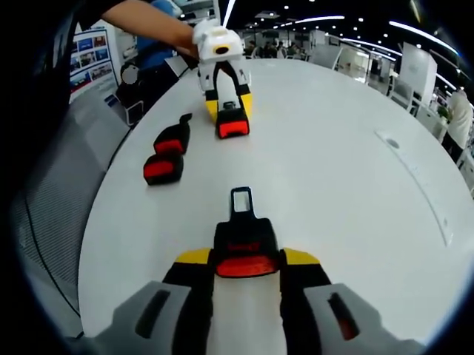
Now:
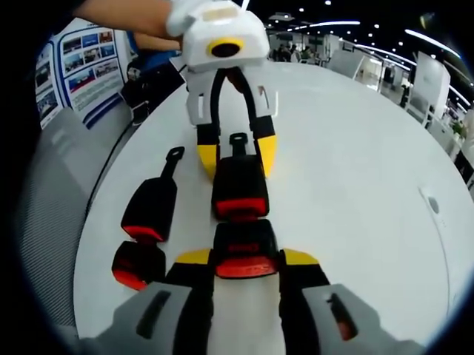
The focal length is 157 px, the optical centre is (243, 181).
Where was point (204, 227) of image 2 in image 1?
[209, 144]
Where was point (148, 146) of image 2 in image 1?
[161, 118]
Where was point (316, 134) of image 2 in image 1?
[285, 101]
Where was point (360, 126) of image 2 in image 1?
[324, 97]
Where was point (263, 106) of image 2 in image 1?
[242, 80]
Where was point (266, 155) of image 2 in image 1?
[247, 105]
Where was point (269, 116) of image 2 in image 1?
[246, 84]
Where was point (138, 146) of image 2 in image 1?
[152, 119]
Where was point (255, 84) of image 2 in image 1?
[237, 69]
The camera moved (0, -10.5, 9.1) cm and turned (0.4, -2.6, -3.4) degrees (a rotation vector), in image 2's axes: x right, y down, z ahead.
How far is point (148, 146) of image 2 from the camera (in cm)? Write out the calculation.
In image 1: (161, 118)
Lens distortion: too large to triangulate
Depth ≈ 26.6 cm
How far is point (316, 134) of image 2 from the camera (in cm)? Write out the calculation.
In image 1: (285, 101)
Lens distortion: too large to triangulate
Depth ≈ 24.4 cm
